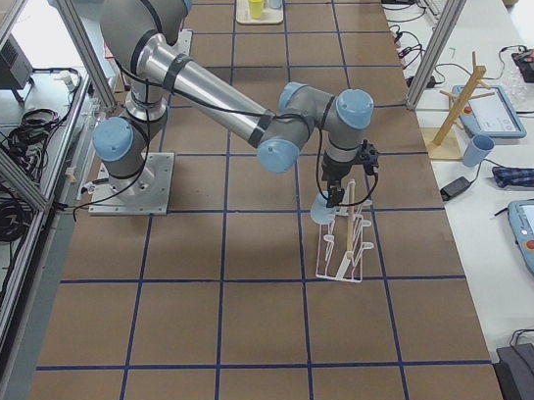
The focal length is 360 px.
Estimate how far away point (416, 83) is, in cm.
131.9
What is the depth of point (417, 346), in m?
0.963
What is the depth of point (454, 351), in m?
0.955
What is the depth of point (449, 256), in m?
1.089
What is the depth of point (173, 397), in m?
0.909
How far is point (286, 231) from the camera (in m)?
1.143
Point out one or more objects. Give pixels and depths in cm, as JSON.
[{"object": "grey control box", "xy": [12, 70], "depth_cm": 219.3}, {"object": "dark blue pencil case", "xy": [504, 177], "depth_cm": 130.5}, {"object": "black cable bundle", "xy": [7, 221], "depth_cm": 199.1}, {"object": "blue cup on desk", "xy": [480, 145], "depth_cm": 130.1}, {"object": "black power adapter", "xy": [461, 183], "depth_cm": 129.8}, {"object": "wooden mug tree stand", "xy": [445, 141], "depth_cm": 139.8}]
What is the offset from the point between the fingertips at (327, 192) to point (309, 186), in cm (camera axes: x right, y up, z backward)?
-2.2, 4.2, -21.9
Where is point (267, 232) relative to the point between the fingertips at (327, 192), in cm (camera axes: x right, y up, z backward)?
-16.4, -11.3, -13.4
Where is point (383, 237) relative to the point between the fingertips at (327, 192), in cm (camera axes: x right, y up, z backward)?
19.6, -12.8, -11.9
